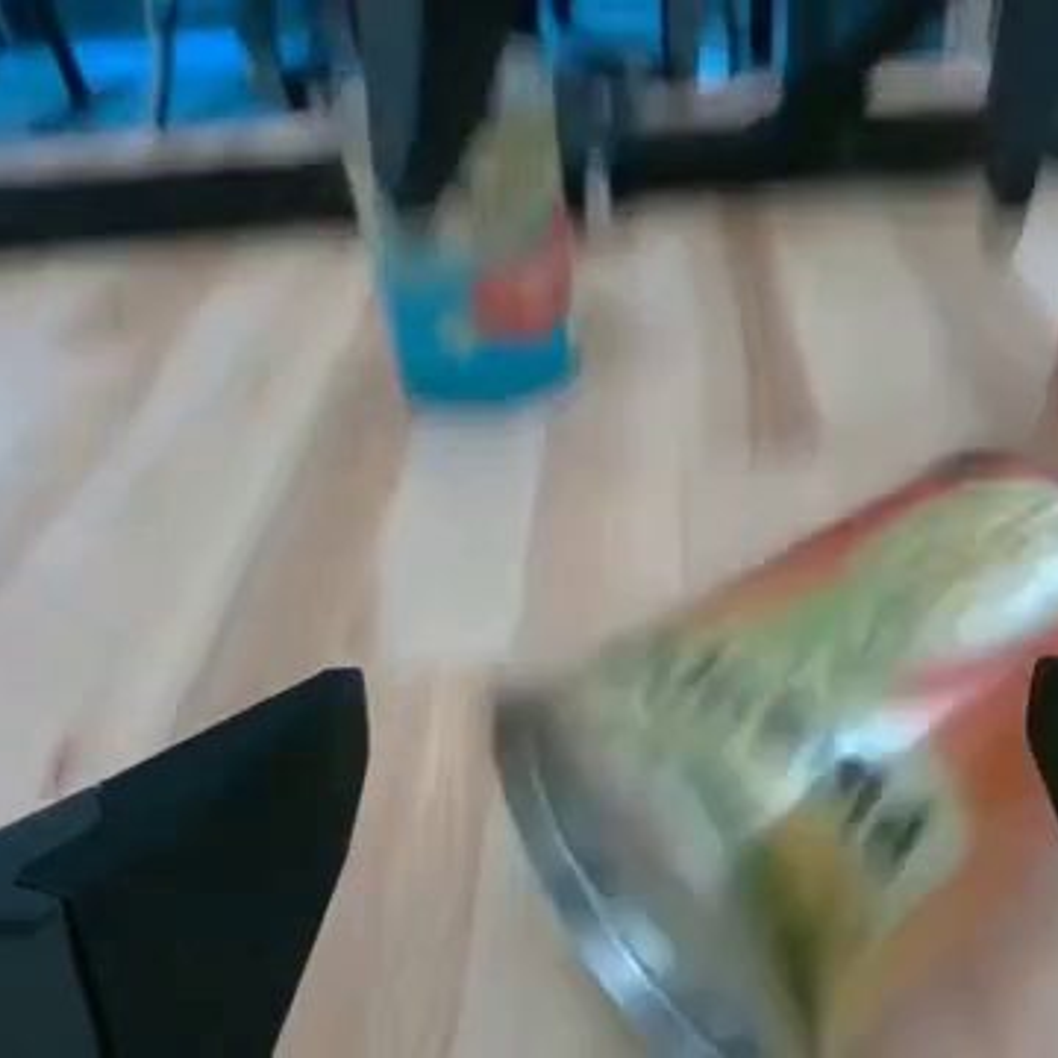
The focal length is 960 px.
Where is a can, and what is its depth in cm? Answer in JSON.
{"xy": [771, 789], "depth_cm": 11.7}
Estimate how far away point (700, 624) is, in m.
0.14
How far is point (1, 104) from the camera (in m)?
3.49
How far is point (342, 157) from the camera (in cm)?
50.7
